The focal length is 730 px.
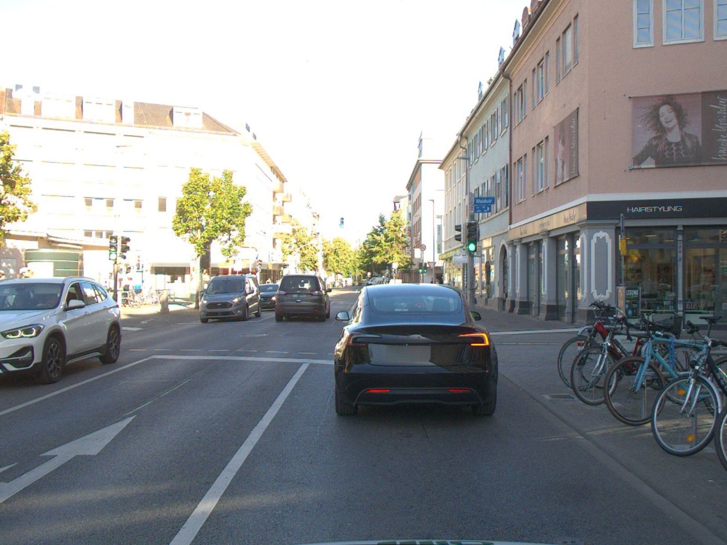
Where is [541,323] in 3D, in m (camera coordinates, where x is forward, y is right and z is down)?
(25.16, 6.18, 1.68)

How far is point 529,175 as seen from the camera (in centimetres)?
3095

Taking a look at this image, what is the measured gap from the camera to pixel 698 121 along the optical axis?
70.2 ft

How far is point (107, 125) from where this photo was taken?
76.3 metres

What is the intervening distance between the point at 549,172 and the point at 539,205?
1780 mm

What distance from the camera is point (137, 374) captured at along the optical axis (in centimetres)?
1218

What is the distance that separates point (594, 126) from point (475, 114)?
2175 centimetres

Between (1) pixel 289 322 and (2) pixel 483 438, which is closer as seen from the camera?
(2) pixel 483 438

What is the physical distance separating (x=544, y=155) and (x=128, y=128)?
58529mm

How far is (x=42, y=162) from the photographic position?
7333cm

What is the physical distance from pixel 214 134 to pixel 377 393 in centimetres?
7666

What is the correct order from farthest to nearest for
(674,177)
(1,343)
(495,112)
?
(495,112)
(674,177)
(1,343)

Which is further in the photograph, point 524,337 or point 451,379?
point 524,337

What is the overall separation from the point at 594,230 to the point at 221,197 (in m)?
23.3

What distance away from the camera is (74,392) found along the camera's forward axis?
10440 millimetres

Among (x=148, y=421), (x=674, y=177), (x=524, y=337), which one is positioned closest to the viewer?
(x=148, y=421)

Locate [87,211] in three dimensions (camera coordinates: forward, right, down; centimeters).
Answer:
(7520, -2781, -582)

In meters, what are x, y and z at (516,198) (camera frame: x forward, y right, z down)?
(34.05, 7.17, -3.29)

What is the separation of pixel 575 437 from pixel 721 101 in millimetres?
17402

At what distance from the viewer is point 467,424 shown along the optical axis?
7.59m

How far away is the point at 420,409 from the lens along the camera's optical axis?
27.2 ft

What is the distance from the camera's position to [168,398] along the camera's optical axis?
966cm

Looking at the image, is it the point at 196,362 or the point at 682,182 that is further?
the point at 682,182
